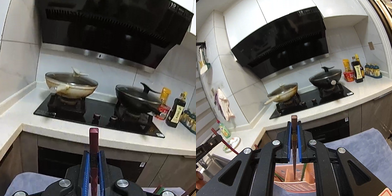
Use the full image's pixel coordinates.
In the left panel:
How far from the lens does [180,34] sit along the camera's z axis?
0.744 meters

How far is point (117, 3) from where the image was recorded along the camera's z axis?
2.222 ft

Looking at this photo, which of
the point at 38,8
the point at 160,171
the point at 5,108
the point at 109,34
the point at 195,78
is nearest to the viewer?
the point at 5,108

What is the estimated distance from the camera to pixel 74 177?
0.082 m

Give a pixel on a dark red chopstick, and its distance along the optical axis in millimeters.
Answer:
[93, 152], 111 millimeters

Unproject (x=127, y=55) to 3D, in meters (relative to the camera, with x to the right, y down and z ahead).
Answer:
(0.216, -0.317, 1.035)

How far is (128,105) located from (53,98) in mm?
445

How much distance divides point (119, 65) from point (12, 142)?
92.5cm

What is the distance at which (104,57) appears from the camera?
3.477 feet

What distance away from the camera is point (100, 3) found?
27.14 inches

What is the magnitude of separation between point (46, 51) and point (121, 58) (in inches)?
22.67

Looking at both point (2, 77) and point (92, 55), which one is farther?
point (92, 55)

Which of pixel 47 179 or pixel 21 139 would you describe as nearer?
pixel 47 179

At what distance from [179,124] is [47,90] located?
1.155 meters

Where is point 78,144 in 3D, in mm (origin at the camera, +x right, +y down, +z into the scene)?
(-90, 214, 655)

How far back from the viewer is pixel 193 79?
120.9 cm

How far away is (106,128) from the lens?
750 millimetres

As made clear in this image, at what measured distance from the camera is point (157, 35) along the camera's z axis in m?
0.793
